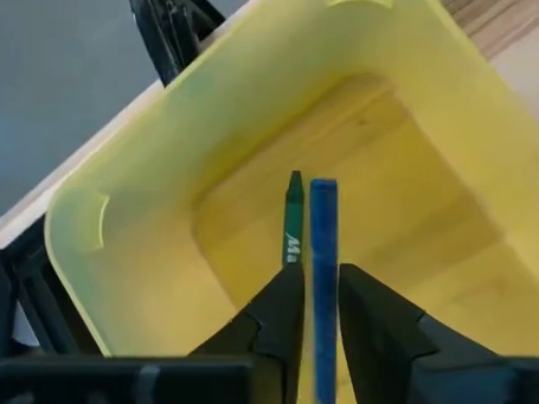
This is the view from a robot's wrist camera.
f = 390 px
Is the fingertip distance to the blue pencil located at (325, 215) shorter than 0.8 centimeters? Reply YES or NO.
NO

